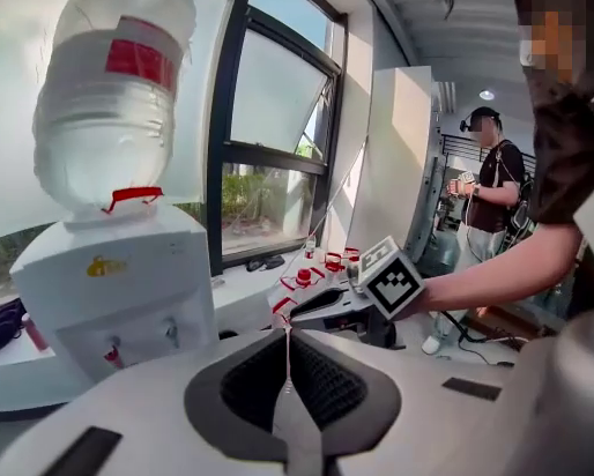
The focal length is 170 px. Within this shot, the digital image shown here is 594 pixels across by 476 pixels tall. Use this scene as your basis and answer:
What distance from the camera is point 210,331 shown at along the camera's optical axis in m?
0.325

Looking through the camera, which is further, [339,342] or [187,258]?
[187,258]

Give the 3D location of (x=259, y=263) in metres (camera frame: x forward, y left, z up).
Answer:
(1.116, 0.245, -0.171)

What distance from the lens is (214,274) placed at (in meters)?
0.908

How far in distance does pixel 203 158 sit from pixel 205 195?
18.0cm

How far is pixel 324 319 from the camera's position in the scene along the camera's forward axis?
0.236m

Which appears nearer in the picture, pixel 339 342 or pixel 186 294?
pixel 339 342

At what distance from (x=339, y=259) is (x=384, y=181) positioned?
2.033ft

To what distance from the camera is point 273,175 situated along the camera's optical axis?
116.4cm

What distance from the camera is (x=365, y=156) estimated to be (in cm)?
117.3

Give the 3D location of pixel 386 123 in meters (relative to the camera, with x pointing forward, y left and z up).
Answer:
(1.017, -0.621, 0.790)

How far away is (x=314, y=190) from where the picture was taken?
1489 mm

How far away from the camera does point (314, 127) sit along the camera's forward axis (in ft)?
4.302

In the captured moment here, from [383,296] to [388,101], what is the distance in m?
1.382

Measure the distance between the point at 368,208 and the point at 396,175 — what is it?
1.007ft

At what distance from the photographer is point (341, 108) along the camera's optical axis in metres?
1.217

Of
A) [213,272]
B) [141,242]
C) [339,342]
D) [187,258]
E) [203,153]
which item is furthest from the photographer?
[213,272]

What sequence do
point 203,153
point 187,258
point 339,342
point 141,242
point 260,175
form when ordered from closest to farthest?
point 339,342, point 141,242, point 187,258, point 203,153, point 260,175

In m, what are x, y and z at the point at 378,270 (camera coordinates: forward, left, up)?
(0.200, -0.098, -0.039)

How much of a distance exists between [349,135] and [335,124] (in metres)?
0.159

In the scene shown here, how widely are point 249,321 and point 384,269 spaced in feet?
2.799

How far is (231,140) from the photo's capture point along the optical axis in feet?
2.570

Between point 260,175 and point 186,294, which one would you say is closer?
point 186,294
